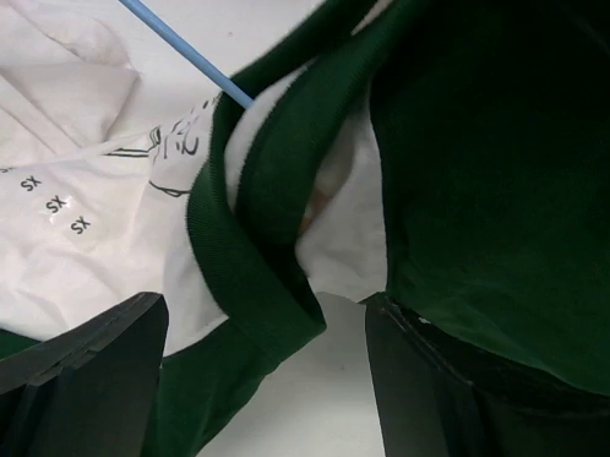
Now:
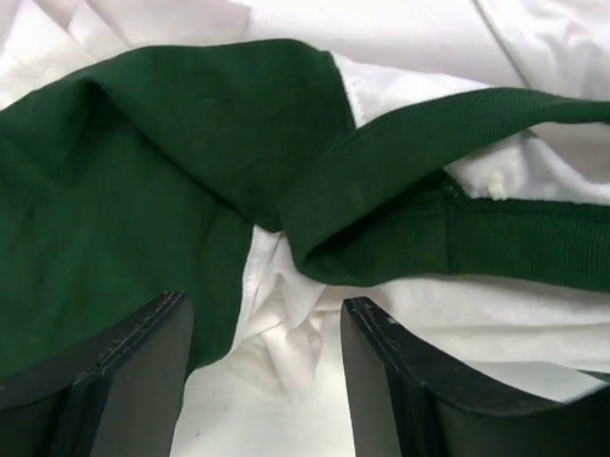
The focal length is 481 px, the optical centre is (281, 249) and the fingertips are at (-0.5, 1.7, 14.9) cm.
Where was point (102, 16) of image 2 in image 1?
[9, 80]
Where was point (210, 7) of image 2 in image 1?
[98, 70]
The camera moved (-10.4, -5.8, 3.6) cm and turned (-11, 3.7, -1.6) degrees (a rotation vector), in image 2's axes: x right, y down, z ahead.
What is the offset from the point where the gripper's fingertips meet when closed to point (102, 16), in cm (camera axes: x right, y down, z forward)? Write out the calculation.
Same point in image 1: (9, 80)
Lens distortion: small
With the camera's turn undone = (9, 80) rotated by (11, -3.7, 1.6) degrees = (-56, -52)
Parallax in x = -56 − 102 = -158 px
Pixels from centre = -56 − 281 = -337 px
Depth = (focal length × move right − pixels from centre × move ahead) / parallax = (481 × (-10.4) − (-337) × 3.6) / (-158) = (-5002.4 − (-1213.2)) / (-158) = -3789.2 / (-158) = 24.0 cm
Right of the camera ≈ -9.1 cm
Down from the camera ≈ -11.8 cm
Offset = (right, down, depth) − fingertips = (-9.1, -11.8, 24.0) − (-0.5, 1.7, 14.9) = (-8.6, -13.5, 9.1) cm
Between the fingers? no
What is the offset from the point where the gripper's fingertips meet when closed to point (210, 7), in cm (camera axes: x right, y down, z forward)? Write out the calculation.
Same point in image 1: (98, 70)
Lens distortion: small
With the camera's turn undone = (98, 70) rotated by (11, -3.7, 1.6) degrees = (48, -59)
Parallax in x = 48 − 210 = -162 px
Pixels from centre = 48 − 281 = -233 px
Depth = (focal length × move right − pixels from centre × move ahead) / parallax = (481 × (-10.4) − (-233) × 3.6) / (-162) = (-5002.4 − (-838.8)) / (-162) = -4163.6 / (-162) = 25.7 cm
Right of the camera ≈ -3.9 cm
Down from the camera ≈ -13.1 cm
Offset = (right, down, depth) − fingertips = (-3.9, -13.1, 25.7) − (-0.5, 1.7, 14.9) = (-3.4, -14.8, 10.8) cm
Between the fingers? no
